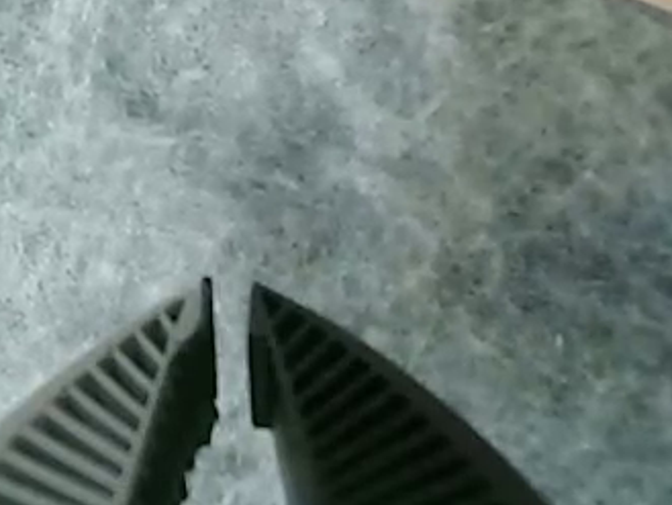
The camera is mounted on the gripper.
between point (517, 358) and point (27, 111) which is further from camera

point (27, 111)

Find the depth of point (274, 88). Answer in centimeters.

about 14.8 centimeters

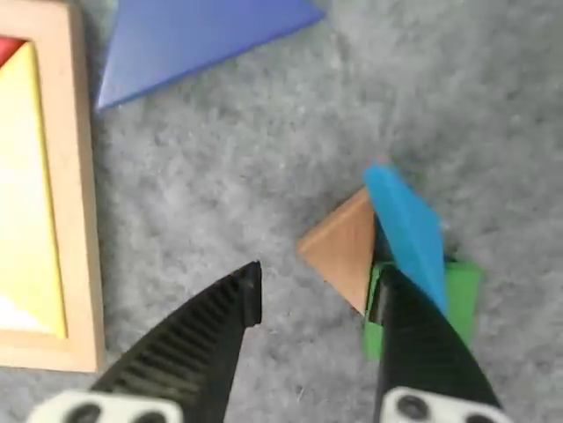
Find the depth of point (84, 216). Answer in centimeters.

about 12.1 centimeters

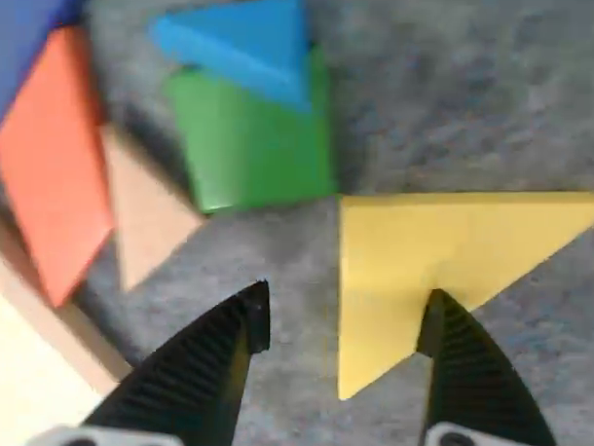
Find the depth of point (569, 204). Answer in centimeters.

about 10.6 centimeters

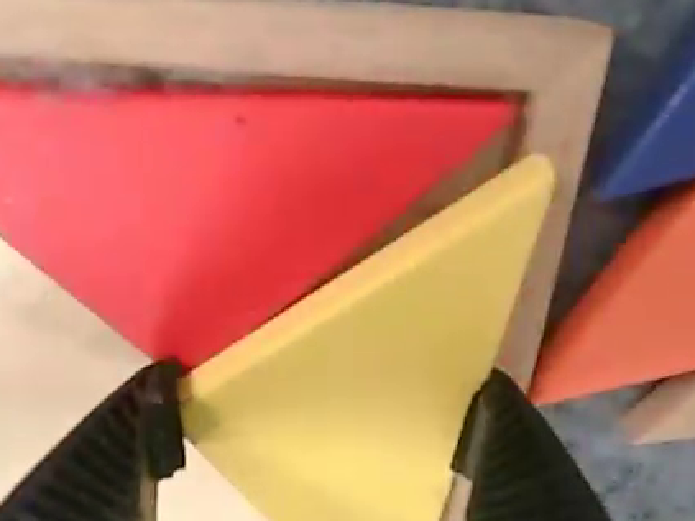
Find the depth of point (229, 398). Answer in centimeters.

about 11.5 centimeters

